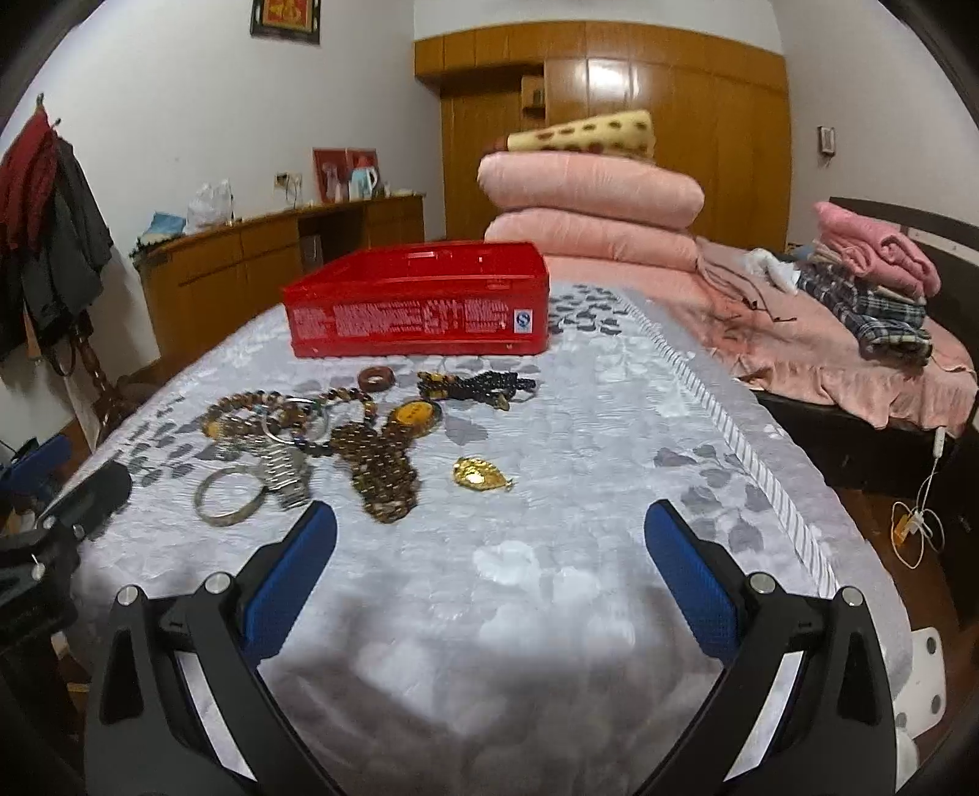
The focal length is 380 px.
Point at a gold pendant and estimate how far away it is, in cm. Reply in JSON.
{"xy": [474, 474], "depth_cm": 18.6}
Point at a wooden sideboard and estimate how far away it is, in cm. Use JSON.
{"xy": [205, 283], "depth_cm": 121.0}
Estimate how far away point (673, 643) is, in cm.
10.2
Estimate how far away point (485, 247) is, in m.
0.480
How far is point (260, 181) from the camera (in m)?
1.693
